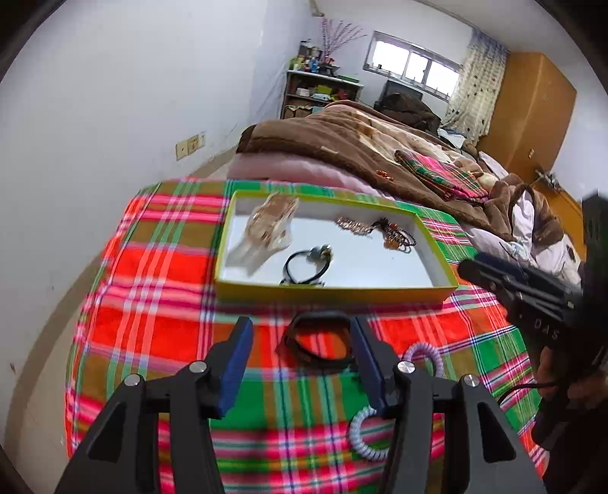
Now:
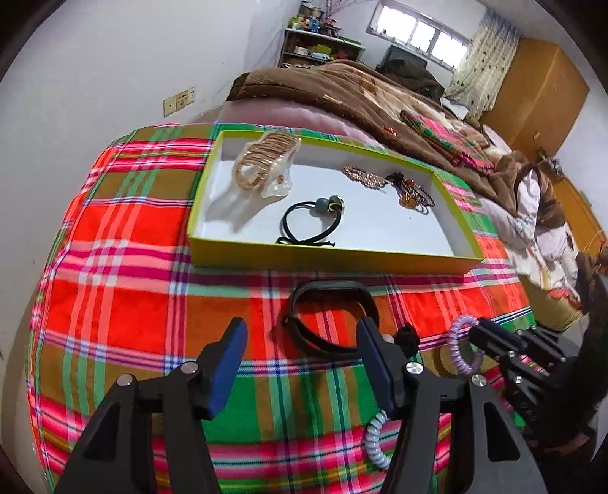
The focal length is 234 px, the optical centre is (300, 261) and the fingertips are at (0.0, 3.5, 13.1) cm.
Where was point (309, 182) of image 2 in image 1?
[306, 233]
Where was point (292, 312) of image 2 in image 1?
[292, 334]
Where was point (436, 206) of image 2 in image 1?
[418, 245]
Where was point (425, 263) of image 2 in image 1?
[402, 295]
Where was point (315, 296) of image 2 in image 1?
[310, 323]
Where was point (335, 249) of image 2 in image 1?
[325, 287]
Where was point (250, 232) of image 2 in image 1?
[260, 276]
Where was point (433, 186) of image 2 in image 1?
[416, 226]
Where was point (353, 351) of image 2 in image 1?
[338, 362]
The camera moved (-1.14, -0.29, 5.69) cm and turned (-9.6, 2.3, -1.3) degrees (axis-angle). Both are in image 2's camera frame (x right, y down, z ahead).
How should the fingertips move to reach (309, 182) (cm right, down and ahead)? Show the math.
In image 1: (306, 233)
Lens distortion: small
Without the rotation = (306, 233) rotated by (9.6, -2.3, 1.3) degrees = (298, 192)
Parallax in x = 298 - 309 = -11 px
Pixels from centre = 298 - 300 = -2 px
Depth = (focal length · move right - pixels from centre · move ahead) / parallax = (234 · (-1.14) - (-2) · 5.69) / (-11) = (-266.76 - (-11.38)) / (-11) = -255.38 / (-11) = 23.2 cm
Right of the camera ≈ 0.9 cm
Down from the camera ≈ -8.1 cm
From the fingertips = (right, down, depth) - fingertips = (0.9, -8.1, 23.2) - (0.0, 3.5, 13.1) = (0.9, -11.6, 10.1) cm
Would closing now pinch that exact spot? no
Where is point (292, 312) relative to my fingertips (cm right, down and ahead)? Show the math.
In image 1: (292, 334)
Lens distortion: small
Without the rotation = (292, 334) rotated by (9.6, -2.3, 1.3) degrees = (282, 293)
Parallax in y = 293 - 312 = -19 px
Pixels from centre = 293 - 261 = 32 px
Depth = (focal length · move down - pixels from centre · move ahead) / parallax = (234 · (-0.29) - 32 · 5.69) / (-19) = (-67.86 - 182.08) / (-19) = -249.94 / (-19) = 13.2 cm
Right of the camera = (x - centre x) · depth / focal length = (292 - 300) · 13.2 / 234 = -0.5 cm
Down from the camera = (y - centre y) · depth / focal length = (312 - 261) · 13.2 / 234 = 2.9 cm
From the fingertips = (right, down, depth) - fingertips = (-0.5, 2.9, 13.2) - (0.0, 3.5, 13.1) = (-0.5, -0.6, 0.1) cm
Would closing now pinch that exact spot? yes
